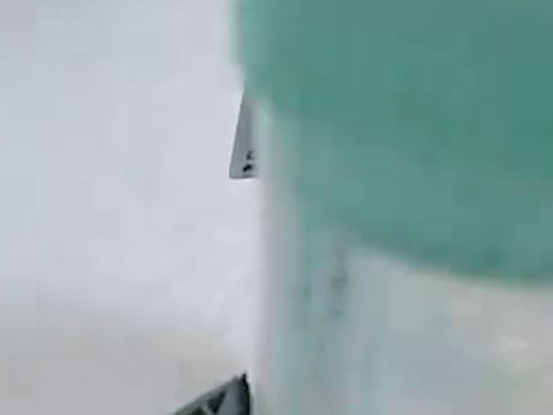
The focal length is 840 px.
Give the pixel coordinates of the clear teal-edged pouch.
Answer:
(453, 296)

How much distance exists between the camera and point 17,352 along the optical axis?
28.7 cm

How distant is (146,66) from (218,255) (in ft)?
0.422

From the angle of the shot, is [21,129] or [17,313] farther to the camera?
[21,129]

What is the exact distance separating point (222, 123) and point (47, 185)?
8.0cm

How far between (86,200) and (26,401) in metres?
0.094

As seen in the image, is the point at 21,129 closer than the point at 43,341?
No

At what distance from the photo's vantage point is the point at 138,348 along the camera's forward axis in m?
0.287

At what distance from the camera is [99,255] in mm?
318

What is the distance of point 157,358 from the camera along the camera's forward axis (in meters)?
0.284

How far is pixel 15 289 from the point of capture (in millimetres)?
307

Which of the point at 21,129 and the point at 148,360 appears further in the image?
the point at 21,129

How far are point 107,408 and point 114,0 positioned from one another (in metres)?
0.246

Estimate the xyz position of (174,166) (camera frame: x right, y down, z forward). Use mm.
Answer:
(-43, -17, 354)

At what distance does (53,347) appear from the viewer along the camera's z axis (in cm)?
28.8

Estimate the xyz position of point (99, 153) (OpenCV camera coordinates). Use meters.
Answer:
(-0.075, -0.023, 0.360)

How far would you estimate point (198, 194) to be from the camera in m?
0.342

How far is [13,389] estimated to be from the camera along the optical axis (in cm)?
27.6
